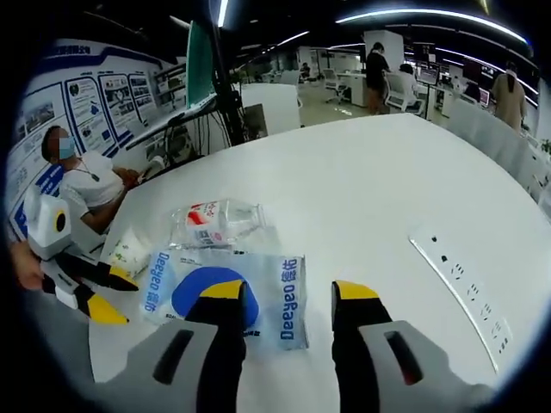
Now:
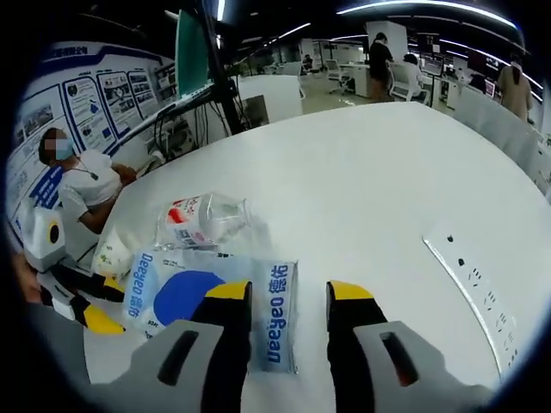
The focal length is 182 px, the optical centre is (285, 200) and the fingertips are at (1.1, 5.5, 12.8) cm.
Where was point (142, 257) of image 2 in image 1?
[159, 256]
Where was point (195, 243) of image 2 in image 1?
[212, 243]
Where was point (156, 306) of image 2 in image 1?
[174, 301]
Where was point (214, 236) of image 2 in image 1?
[230, 236]
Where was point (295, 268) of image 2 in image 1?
[302, 261]
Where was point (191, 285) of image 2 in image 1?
[208, 280]
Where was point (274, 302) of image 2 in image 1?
[286, 289]
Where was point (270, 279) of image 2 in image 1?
[282, 271]
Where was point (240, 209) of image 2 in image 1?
[254, 213]
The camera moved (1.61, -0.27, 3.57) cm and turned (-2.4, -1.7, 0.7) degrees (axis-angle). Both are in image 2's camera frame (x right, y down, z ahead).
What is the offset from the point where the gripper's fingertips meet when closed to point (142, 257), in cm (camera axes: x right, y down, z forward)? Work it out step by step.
Match in image 1: (159, 256)
Lens distortion: too large to triangulate
Depth ≈ 17.5 cm
Right of the camera ≈ -18.8 cm
Down from the camera ≈ 7.6 cm
From the fingertips = (right, down, depth) - fingertips = (-18.8, 7.6, 17.5) - (1.1, 5.5, 12.8) = (-19.9, 2.1, 4.7) cm
Between the fingers? no
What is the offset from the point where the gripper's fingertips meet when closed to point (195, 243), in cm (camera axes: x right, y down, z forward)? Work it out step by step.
Match in image 1: (212, 243)
Lens distortion: too large to triangulate
Depth ≈ 18.6 cm
Right of the camera ≈ -10.3 cm
Down from the camera ≈ 5.0 cm
From the fingertips = (right, down, depth) - fingertips = (-10.3, 5.0, 18.6) - (1.1, 5.5, 12.8) = (-11.4, -0.5, 5.8) cm
Between the fingers? no
